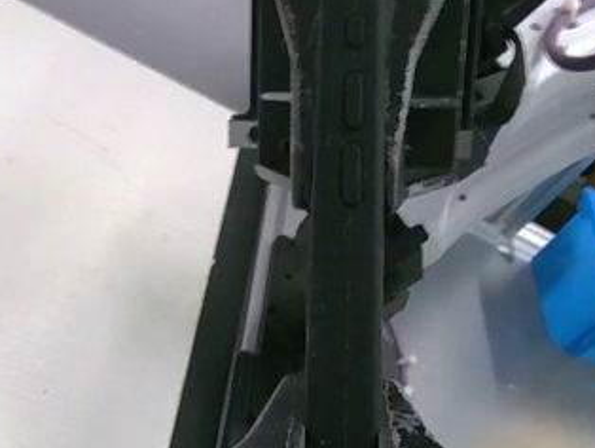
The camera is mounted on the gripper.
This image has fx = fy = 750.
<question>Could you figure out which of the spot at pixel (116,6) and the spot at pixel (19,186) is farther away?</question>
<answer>the spot at pixel (116,6)</answer>
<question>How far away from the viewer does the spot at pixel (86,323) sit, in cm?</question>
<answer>approx. 51.1 cm</answer>
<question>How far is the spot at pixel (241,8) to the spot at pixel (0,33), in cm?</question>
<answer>approx. 21.8 cm</answer>
